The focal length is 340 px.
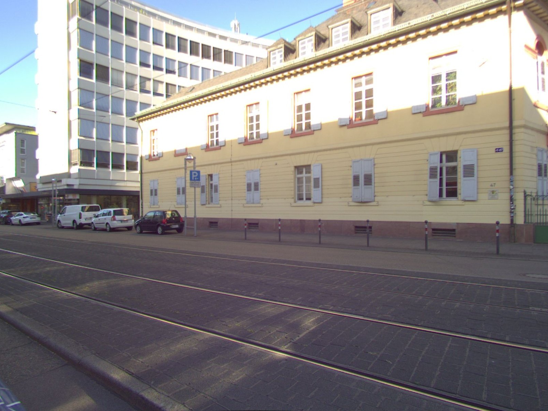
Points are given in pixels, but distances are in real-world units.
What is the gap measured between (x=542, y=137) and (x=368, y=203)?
714 cm

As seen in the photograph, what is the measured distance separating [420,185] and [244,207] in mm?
10299

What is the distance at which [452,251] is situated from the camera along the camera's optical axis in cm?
1147

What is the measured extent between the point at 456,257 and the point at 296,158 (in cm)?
1027

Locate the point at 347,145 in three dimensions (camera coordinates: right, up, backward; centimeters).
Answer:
(364, 292, -1719)

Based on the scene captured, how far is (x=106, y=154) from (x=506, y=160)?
38.0 m

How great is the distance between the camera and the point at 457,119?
14.4m

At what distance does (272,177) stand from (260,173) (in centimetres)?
93

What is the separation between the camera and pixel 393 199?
16.0 m

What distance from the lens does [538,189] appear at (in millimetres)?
13901

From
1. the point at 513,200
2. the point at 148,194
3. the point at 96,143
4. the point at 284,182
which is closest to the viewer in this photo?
the point at 513,200

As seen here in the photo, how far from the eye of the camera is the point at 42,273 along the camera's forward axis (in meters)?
7.56

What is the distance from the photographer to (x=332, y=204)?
1777 cm

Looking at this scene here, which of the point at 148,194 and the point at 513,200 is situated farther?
the point at 148,194

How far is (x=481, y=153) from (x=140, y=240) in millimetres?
15958

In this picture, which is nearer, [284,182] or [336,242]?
[336,242]

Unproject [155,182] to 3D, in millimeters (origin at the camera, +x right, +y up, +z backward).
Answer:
(-9569, 1843, -27072)

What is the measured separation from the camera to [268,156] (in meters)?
20.1

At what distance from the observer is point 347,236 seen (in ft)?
55.7

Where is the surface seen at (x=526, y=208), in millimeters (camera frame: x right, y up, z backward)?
(9335, -121, -13167)

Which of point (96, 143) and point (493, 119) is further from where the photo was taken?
point (96, 143)

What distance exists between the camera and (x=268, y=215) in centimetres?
2025

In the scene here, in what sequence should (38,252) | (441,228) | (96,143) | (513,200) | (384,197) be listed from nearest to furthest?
(38,252)
(513,200)
(441,228)
(384,197)
(96,143)
